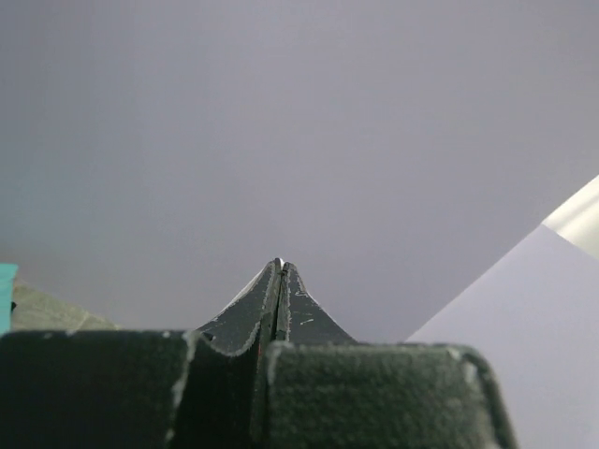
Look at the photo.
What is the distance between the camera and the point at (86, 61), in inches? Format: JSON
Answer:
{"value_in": 23.3}
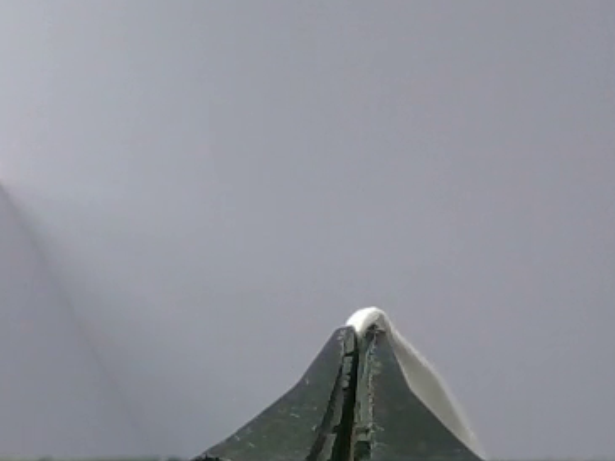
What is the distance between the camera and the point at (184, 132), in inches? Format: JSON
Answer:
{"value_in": 35.5}
